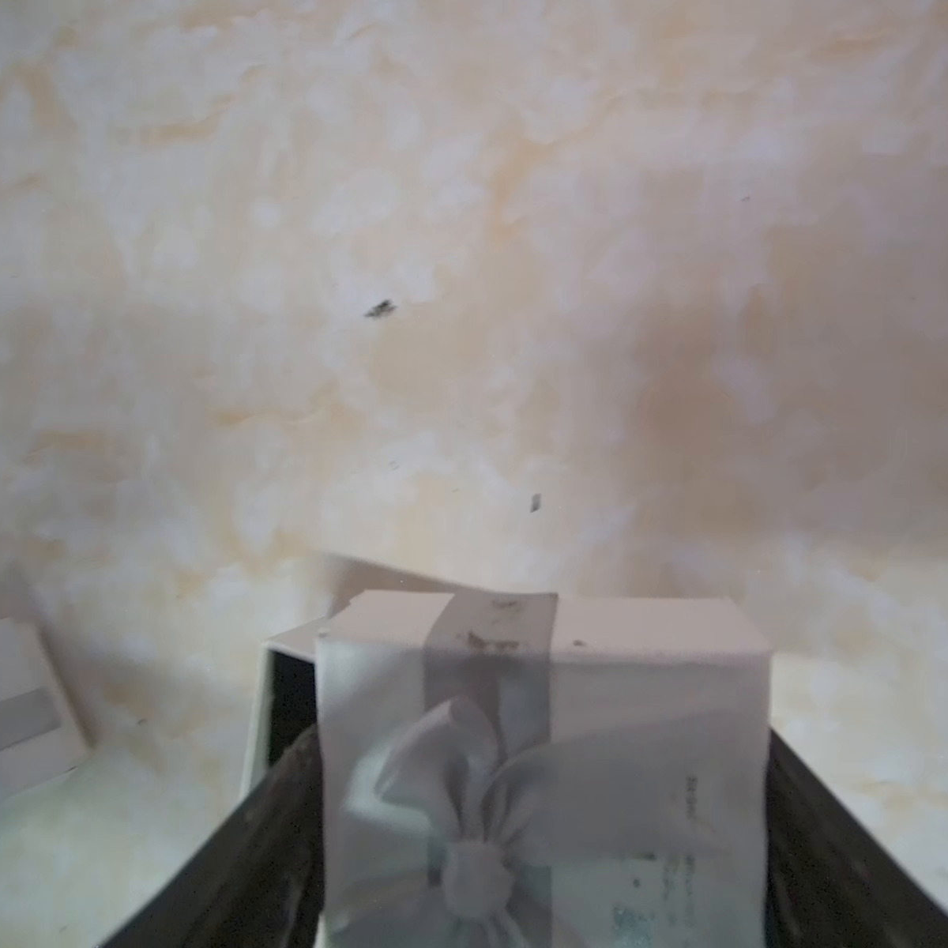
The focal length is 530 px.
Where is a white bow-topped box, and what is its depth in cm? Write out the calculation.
Position in the image: (608, 860)
Opposite edges: (324, 769), (765, 769)
Size in the image = 765 - 324 = 441 px
True size ≈ 7.1 cm
Distance from the camera = focal length · true size / size in the image = 530 · 7.1 / 441 = 8.5 cm
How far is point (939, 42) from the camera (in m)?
0.17
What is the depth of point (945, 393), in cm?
16.0
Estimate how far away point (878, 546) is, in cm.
16.3
